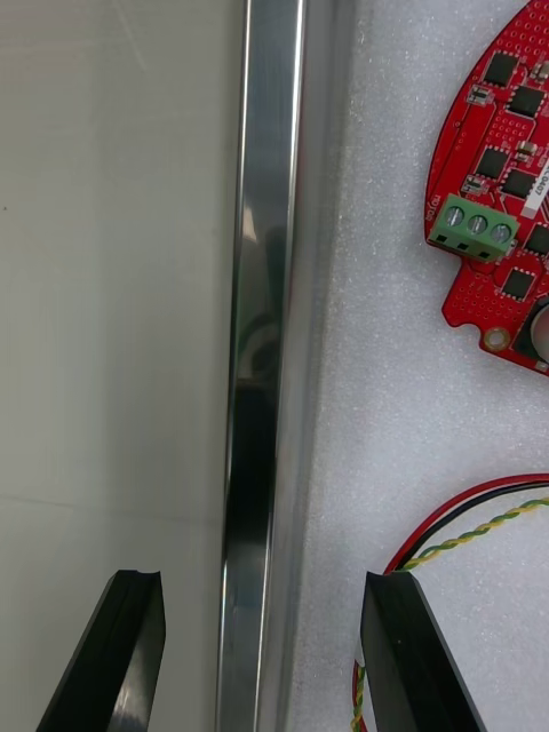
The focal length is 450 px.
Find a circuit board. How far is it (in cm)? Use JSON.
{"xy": [488, 178], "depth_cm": 10.0}
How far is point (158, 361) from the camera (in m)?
0.131
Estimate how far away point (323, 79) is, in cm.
9.5
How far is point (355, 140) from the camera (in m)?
0.106
